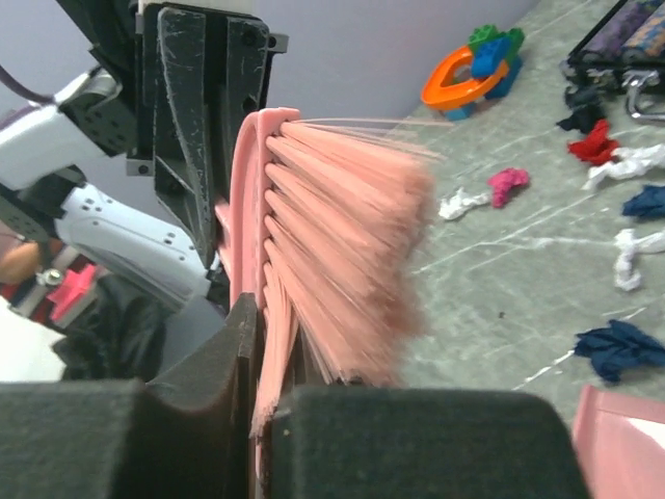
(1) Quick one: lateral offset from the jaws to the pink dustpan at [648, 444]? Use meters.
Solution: 0.24 m right
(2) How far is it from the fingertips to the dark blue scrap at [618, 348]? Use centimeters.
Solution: 31 cm
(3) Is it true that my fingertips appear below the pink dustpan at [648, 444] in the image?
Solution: no
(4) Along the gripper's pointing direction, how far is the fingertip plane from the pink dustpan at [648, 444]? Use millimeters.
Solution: 12 mm
